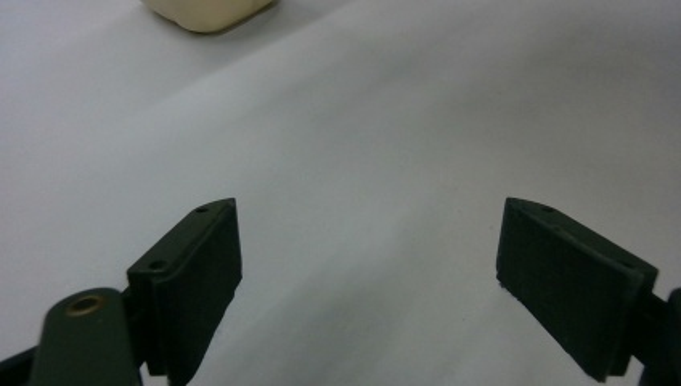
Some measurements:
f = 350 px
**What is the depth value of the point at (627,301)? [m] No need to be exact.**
0.06 meters

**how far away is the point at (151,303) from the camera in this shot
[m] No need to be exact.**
0.06 meters

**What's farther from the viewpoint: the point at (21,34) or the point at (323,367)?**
the point at (21,34)

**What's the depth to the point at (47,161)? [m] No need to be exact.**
0.17 meters

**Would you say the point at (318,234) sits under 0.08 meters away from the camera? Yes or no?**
no

